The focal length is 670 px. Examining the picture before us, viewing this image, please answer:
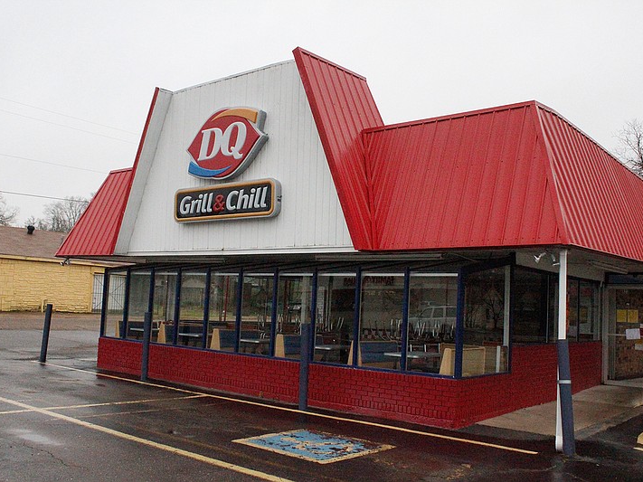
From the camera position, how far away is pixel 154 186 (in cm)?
1518

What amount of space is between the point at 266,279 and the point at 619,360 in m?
9.08

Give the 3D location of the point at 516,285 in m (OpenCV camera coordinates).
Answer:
(3.45, 0.78, 11.94)

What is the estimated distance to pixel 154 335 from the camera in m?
16.0

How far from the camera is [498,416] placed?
11.4 m

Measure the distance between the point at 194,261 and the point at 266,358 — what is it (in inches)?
142

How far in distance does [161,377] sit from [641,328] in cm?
1123

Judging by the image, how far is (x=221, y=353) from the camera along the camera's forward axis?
14089mm

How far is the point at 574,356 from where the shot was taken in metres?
14.6

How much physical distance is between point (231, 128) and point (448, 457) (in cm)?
776

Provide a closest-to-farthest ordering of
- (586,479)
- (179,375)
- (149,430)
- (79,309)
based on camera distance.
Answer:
(586,479), (149,430), (179,375), (79,309)

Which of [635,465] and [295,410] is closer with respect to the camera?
[635,465]

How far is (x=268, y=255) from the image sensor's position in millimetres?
13249

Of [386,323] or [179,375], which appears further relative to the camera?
[179,375]

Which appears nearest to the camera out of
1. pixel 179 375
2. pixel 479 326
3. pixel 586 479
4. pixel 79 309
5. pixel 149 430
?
pixel 586 479

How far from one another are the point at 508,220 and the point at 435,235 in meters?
1.16

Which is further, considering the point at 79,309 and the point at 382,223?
the point at 79,309

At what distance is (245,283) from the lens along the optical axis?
1433cm

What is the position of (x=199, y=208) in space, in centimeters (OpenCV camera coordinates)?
(-253, -67, 1386)

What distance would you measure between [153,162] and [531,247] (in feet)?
30.1

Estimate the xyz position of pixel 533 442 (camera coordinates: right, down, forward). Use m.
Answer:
(3.01, 2.86, 9.60)

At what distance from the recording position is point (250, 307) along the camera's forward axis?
14116 millimetres

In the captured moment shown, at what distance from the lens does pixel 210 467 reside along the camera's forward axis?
7.63m
